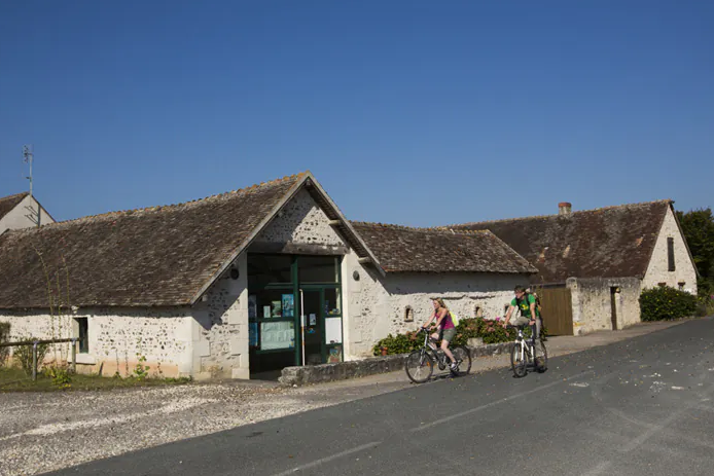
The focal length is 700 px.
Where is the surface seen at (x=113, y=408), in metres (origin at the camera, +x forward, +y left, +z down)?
(11.88, 4.12, 2.89)

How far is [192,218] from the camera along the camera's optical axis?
18.5m

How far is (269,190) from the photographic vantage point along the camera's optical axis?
58.4ft

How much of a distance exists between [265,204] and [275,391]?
5.11m

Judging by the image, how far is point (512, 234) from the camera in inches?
1623

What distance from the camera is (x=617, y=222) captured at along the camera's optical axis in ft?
124

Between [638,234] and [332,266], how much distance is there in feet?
75.7

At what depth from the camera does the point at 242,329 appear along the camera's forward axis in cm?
1576

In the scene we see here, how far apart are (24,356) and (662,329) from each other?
74.3 ft

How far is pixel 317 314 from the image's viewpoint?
18103 millimetres

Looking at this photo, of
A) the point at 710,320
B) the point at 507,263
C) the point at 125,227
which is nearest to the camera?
the point at 125,227

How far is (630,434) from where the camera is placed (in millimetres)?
8169

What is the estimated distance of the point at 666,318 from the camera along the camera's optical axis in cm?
3290

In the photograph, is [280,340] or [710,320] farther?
[710,320]

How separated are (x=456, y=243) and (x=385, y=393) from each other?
12867 mm

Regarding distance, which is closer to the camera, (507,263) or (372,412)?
(372,412)

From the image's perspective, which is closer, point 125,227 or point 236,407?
point 236,407

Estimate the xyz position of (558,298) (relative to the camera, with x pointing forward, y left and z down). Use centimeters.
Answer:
(2762, -797, 241)

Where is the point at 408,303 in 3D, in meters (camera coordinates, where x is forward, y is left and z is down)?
(20.89, -1.56, 1.97)

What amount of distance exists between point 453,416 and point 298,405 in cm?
299

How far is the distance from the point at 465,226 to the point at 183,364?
32.3 metres

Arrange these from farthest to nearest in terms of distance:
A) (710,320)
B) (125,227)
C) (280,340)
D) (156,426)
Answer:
(710,320)
(125,227)
(280,340)
(156,426)

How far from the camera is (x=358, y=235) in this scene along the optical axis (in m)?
18.6
